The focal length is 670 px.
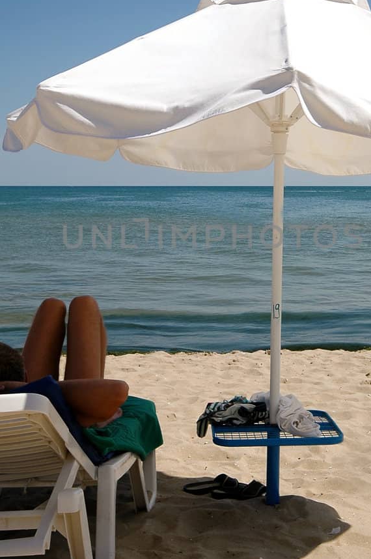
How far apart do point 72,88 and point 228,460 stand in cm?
252

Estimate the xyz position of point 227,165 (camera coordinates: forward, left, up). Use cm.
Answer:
(457, -29, 79)

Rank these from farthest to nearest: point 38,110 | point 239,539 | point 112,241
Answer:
point 112,241 > point 239,539 > point 38,110

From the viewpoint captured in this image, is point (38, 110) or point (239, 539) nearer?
point (38, 110)

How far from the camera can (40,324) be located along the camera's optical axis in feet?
11.2

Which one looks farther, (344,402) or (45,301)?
(344,402)

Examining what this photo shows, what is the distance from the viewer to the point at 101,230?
3337 cm

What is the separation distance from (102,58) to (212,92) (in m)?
0.82

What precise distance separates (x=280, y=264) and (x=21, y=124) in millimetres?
1317

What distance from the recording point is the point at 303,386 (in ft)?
18.9

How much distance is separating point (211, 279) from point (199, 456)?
939cm

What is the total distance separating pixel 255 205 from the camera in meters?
54.0

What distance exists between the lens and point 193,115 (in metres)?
2.25

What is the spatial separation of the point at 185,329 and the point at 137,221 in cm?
2843

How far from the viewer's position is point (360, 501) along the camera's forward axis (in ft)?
11.6

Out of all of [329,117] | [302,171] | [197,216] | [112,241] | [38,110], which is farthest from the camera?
[197,216]

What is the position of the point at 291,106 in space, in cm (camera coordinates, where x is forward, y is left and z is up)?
(387, -62, 102)

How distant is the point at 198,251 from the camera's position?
19473mm

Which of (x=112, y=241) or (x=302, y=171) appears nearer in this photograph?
(x=302, y=171)

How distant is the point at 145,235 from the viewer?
27378 millimetres

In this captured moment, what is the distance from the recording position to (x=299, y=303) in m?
11.2

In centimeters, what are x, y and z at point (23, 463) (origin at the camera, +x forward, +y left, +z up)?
(269, 63, -71)

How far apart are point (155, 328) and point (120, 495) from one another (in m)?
6.01
